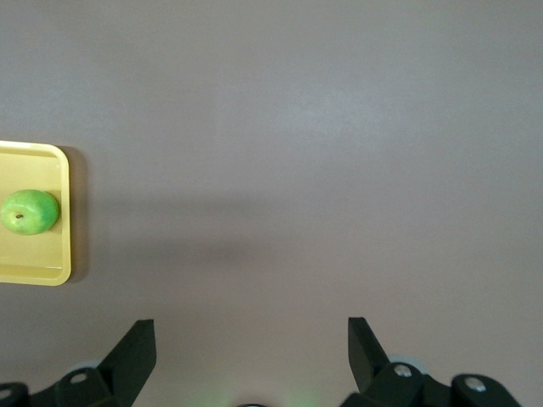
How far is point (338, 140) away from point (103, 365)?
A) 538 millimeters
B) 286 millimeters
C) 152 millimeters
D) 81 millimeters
A) 538 millimeters
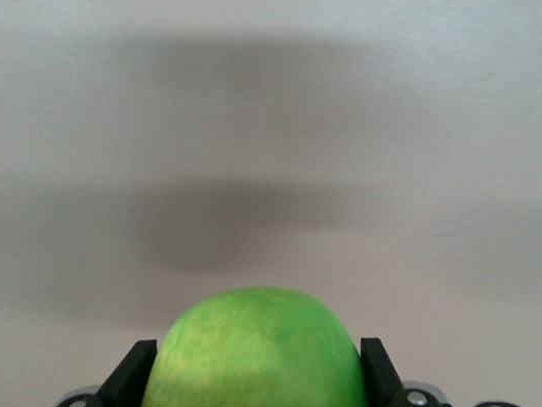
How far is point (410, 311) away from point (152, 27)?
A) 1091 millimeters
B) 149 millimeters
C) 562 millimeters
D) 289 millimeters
D) 289 millimeters
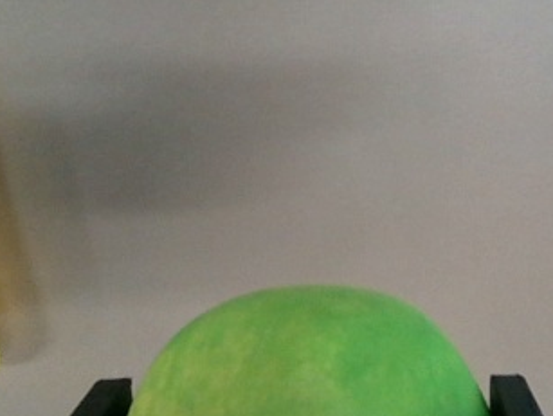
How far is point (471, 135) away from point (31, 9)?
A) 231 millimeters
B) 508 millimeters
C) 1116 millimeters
A) 231 millimeters
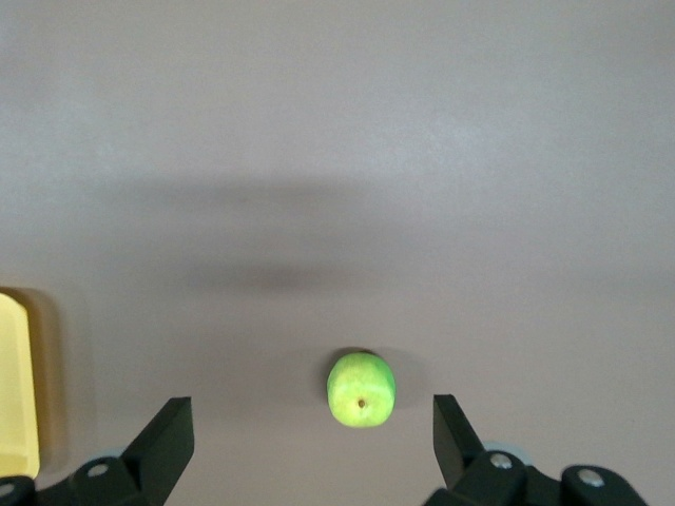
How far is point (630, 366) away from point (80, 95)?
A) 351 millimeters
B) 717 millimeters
B) 717 millimeters
